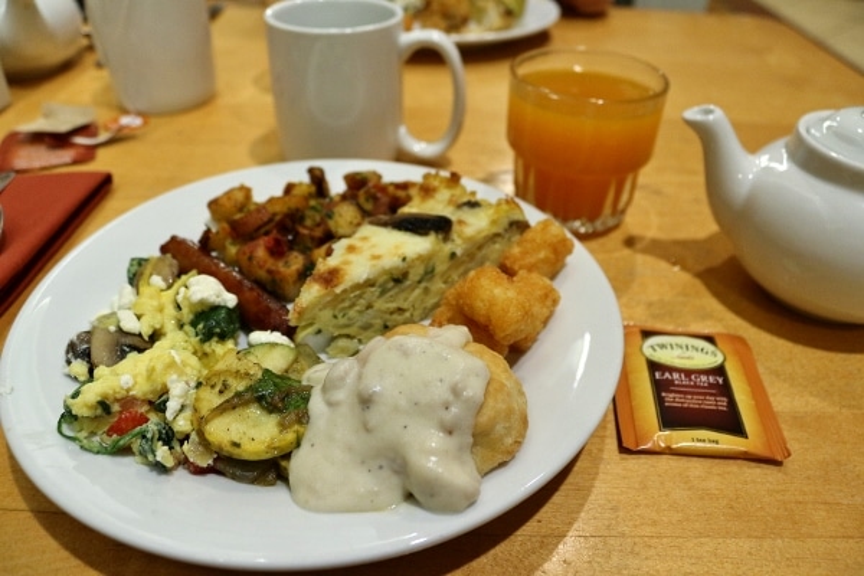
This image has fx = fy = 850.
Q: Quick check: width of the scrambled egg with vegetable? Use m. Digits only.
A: 0.088
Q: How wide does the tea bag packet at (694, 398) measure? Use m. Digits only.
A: 0.070
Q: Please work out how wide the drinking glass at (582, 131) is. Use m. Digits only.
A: 0.076
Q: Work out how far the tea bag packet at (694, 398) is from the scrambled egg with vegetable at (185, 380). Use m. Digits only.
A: 0.195
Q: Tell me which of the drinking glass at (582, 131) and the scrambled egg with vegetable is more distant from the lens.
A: drinking glass
